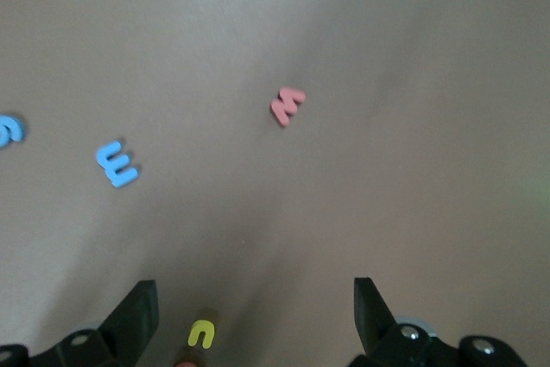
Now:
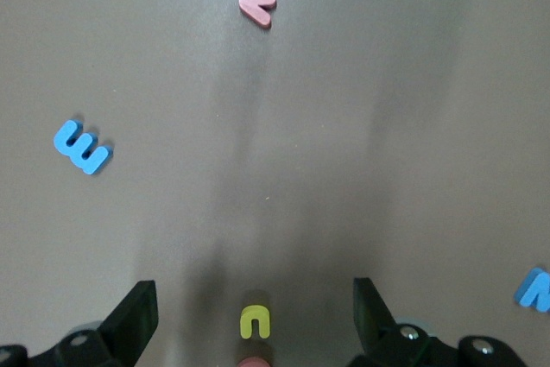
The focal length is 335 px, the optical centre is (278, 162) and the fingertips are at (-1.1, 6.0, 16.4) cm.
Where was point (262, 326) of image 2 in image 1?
[207, 338]
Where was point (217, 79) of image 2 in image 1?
[238, 148]
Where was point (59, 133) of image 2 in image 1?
[103, 148]
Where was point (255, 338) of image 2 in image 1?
[196, 348]
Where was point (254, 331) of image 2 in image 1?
[199, 341]
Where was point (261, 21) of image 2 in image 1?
[281, 120]
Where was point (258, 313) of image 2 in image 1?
[207, 327]
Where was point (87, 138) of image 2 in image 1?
[124, 158]
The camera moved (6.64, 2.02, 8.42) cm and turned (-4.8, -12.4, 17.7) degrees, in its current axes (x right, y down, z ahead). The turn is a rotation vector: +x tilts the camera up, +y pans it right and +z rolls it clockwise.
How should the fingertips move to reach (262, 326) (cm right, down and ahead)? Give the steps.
In image 1: (207, 338)
Lens distortion: small
Corrected for the turn = (207, 338) rotated by (4.8, 12.4, -17.7) degrees = (331, 305)
Shift in x = 331 - 262 = 69 px
Pixels from centre = 331 - 278 = 53 px
Depth = (focal length * move right - pixels from centre * move ahead) / shift = (335 * 6.64 - 53 * 8.42) / 69 = (2224.4 - 446.26) / 69 = 1778.14 / 69 = 25.8 cm
Right of the camera = (x - centre x) * depth / focal length = (262 - 278) * 25.8 / 335 = -1.2 cm
Down from the camera = (y - centre y) * depth / focal length = (326 - 162) * 25.8 / 335 = 12.6 cm
From the fingertips = (right, down, depth) - fingertips = (-1.2, 12.6, 25.8) - (-1.1, 6.0, 16.4) = (-0.1, 6.6, 9.4) cm
Is that point where the fingertips would close? no
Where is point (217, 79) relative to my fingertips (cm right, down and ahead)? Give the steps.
In image 1: (238, 148)
Lens distortion: small
Corrected for the turn = (238, 148) rotated by (4.8, 12.4, -17.7) degrees = (303, 122)
Shift in x = 303 - 217 = 86 px
Pixels from centre = 303 - 278 = 25 px
Depth = (focal length * move right - pixels from centre * move ahead) / shift = (335 * 6.64 - 25 * 8.42) / 86 = (2224.4 - 210.5) / 86 = 2013.9 / 86 = 23.4 cm
Right of the camera = (x - centre x) * depth / focal length = (217 - 278) * 23.4 / 335 = -4.3 cm
Down from the camera = (y - centre y) * depth / focal length = (79 - 162) * 23.4 / 335 = -5.8 cm
From the fingertips = (right, down, depth) - fingertips = (-4.3, -5.8, 23.4) - (-1.1, 6.0, 16.4) = (-3.2, -11.8, 7.0) cm
Is that point where the fingertips would close? no
